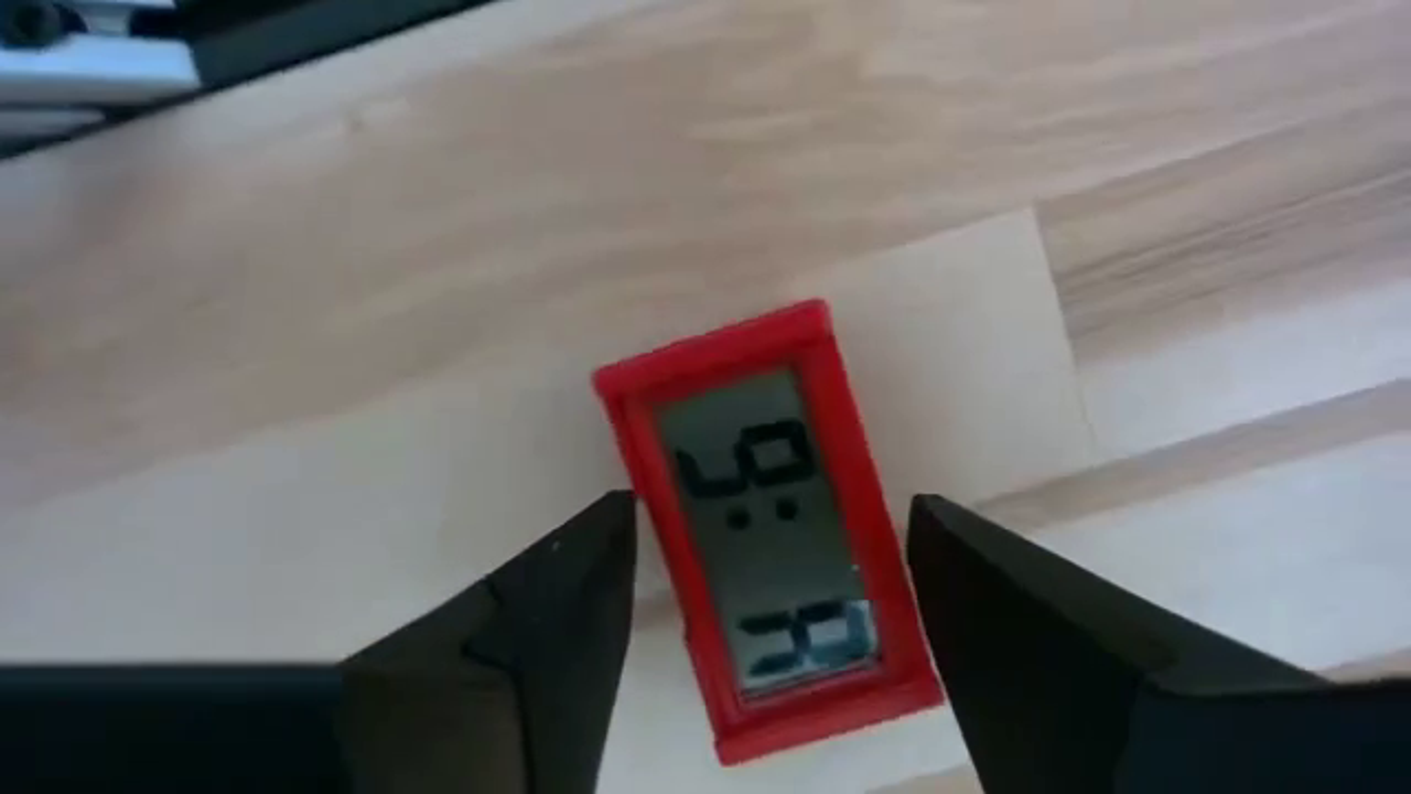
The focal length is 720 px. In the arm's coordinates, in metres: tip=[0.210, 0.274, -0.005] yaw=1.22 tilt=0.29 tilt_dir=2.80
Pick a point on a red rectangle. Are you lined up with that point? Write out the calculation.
Red rectangle: pixel (770, 519)
Going straight down, the gripper lands at: (774, 522)
Gap right in the picture ≈ -0.001 m
Gap up in the picture ≈ 0.003 m
Picture right, in the arm's axes = (cos(yaw), sin(yaw)) = (cos(1.22), sin(1.22)) = (0.344, 0.939)
Picture up, in the arm's axes = (-sin(yaw), cos(yaw)) = (-0.939, 0.344)
Move = gap right * picture right + gap up * picture up = -0.001 * (0.344, 0.939) + 0.003 * (-0.939, 0.344) = (-0.003, 0.000) m
Target = tip + move = (0.210, 0.274) + (-0.003, 0.000) = (0.207, 0.274) m
Distance to move = sqrt((-0.003)^2 + 0.000^2) = 0.003 m
Lined up (within 0.02 m)? 0.003 < 0.02, so yes
